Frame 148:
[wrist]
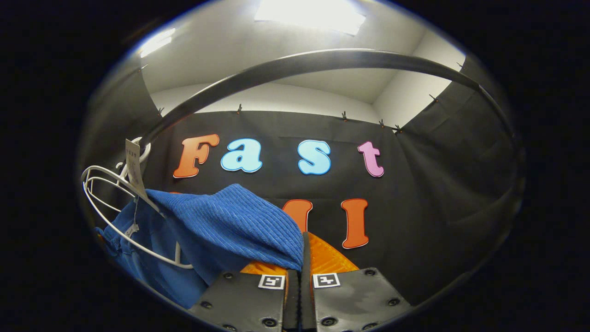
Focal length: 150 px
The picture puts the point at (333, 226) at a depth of 70.9 cm.
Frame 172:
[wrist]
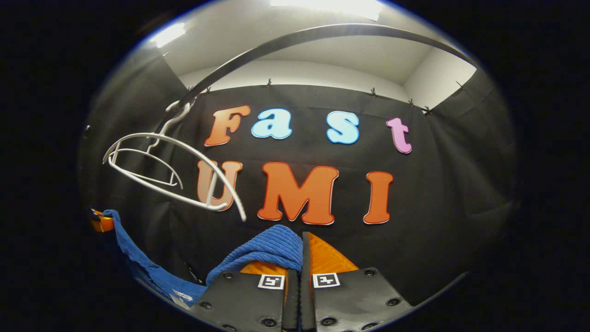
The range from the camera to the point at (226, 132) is 91.6 cm.
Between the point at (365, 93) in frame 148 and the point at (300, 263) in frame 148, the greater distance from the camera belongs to the point at (365, 93) in frame 148.
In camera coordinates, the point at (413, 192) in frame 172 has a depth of 72.4 cm.
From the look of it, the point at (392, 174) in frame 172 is 77.5 cm from the camera.
